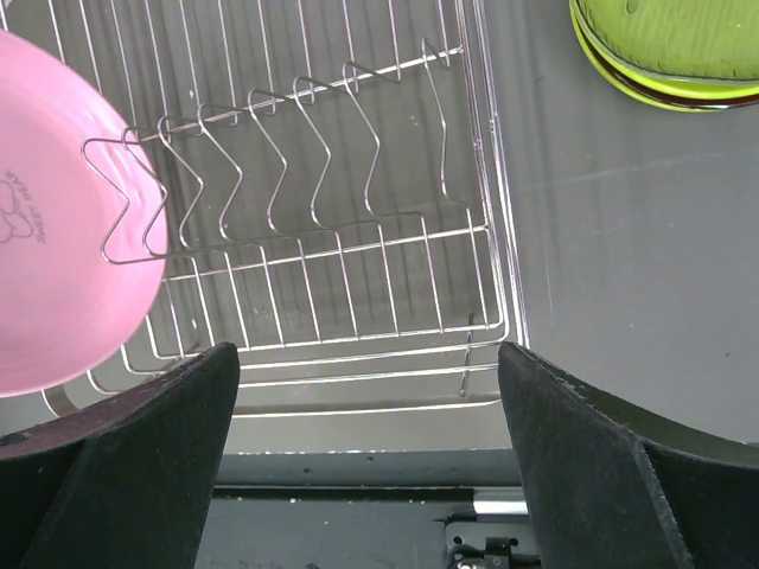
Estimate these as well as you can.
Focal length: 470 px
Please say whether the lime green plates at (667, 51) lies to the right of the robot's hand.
yes
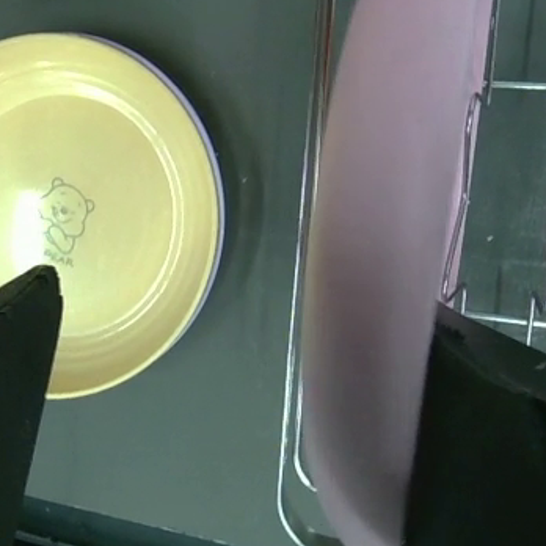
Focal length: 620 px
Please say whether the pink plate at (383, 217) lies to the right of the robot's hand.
yes
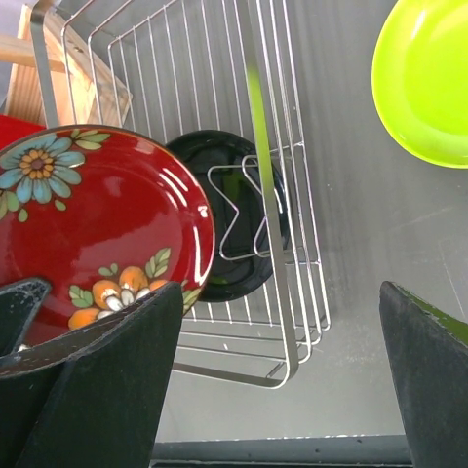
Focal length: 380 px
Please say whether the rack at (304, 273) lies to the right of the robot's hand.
yes
